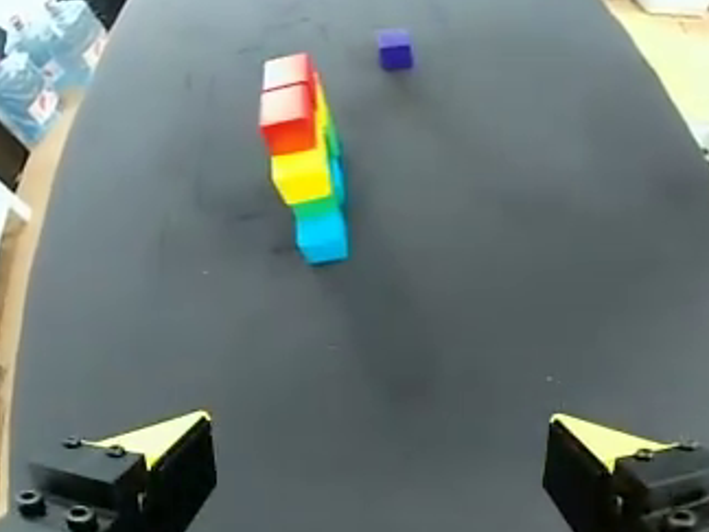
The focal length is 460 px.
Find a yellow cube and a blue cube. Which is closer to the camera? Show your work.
Yellow cube: at (300, 176), depth ≈ 27.7 cm
Blue cube: at (320, 233), depth ≈ 32.4 cm
Depths: 27.7 < 32.4
Closer: yellow cube
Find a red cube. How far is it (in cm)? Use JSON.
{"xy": [285, 110], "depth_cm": 26.3}
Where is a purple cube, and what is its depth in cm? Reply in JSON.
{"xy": [392, 44], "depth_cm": 40.5}
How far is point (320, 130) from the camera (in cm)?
29.1
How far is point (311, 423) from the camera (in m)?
0.29
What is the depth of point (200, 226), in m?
0.38
